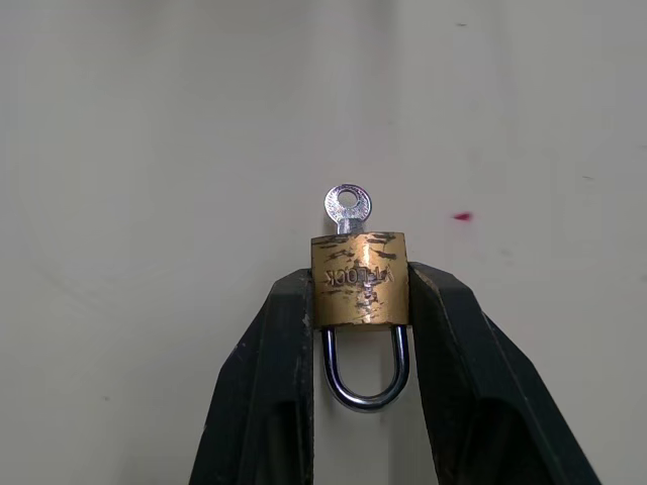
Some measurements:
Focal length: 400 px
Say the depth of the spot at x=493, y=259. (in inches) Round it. Roughly 5 in.
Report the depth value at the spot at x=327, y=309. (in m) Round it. Roughly 0.09 m.
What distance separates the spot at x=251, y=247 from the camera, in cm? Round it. Roughly 11 cm.
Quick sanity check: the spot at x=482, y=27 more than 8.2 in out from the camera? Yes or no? No.
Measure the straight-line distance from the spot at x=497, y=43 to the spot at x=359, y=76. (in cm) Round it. Roughly 5 cm.
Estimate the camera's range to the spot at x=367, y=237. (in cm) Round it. Roughly 10 cm.
